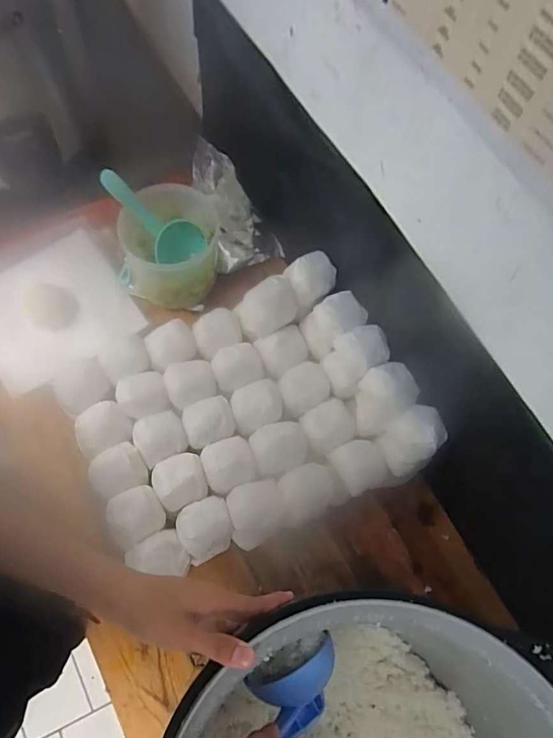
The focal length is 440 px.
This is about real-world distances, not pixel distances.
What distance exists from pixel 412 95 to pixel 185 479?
0.502 meters

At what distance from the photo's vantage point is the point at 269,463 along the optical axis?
2.150ft

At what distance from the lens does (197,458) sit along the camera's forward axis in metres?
0.636

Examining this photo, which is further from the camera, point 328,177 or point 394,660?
point 328,177

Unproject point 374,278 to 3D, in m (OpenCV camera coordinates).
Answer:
(0.135, -0.112, 0.708)

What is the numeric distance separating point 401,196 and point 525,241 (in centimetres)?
16.3

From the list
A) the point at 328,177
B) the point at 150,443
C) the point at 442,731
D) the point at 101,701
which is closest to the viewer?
the point at 442,731

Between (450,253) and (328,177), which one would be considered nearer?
(450,253)

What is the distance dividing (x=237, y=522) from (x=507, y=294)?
0.425 metres

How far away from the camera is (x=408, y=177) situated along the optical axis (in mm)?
571

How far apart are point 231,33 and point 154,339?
460 mm

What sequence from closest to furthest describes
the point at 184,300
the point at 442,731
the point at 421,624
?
the point at 421,624, the point at 442,731, the point at 184,300

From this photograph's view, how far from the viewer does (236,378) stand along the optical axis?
707 millimetres

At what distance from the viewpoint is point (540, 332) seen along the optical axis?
1.595 feet

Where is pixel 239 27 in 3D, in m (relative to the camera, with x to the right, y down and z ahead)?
(-0.065, -0.462, 0.760)

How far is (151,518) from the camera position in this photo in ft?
1.898

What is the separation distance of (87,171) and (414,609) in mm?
867

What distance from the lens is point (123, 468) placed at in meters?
0.599

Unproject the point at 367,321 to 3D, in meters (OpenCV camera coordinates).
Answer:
(0.131, -0.053, 0.725)

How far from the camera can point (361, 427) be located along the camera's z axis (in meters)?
0.703

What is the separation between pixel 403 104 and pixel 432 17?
2.99 inches

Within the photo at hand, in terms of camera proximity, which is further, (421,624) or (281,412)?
(281,412)

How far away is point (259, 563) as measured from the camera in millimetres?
642
